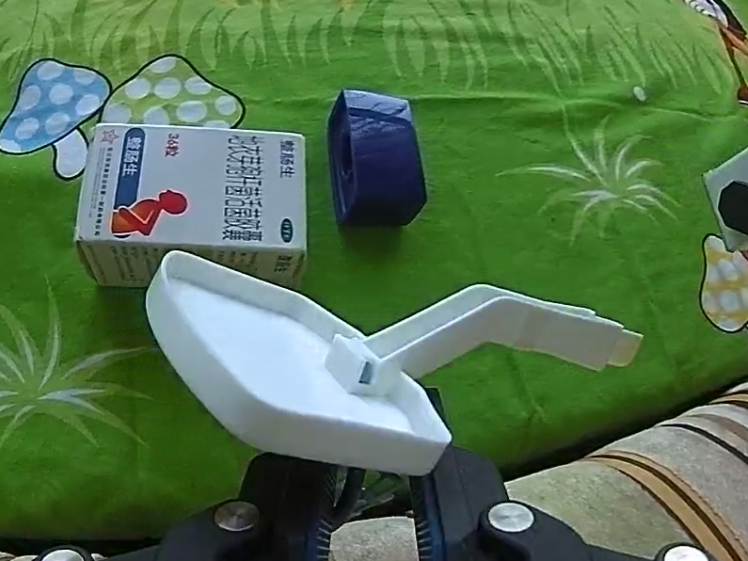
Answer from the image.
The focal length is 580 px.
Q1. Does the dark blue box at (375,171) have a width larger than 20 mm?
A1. yes

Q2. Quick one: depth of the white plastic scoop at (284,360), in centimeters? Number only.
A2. 8.8

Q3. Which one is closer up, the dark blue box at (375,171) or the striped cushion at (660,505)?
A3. striped cushion

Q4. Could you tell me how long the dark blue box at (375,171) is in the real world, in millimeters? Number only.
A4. 52

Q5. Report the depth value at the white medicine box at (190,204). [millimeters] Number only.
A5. 161

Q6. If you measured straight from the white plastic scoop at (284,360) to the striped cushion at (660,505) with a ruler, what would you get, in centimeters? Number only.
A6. 13.1

